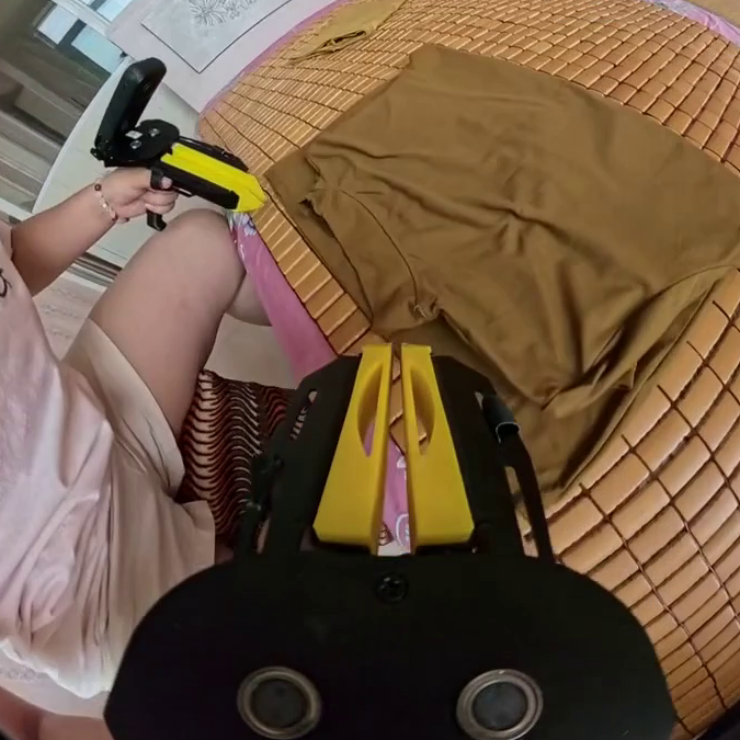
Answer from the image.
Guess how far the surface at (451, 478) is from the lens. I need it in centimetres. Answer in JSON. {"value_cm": 6.9}
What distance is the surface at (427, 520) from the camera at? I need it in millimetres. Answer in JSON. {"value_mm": 62}
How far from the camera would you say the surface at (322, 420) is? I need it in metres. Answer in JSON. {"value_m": 0.086}
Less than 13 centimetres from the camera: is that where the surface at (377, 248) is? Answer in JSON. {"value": false}
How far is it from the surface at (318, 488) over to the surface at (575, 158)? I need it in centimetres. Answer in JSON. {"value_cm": 27.7}
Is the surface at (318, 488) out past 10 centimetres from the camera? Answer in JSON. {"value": false}
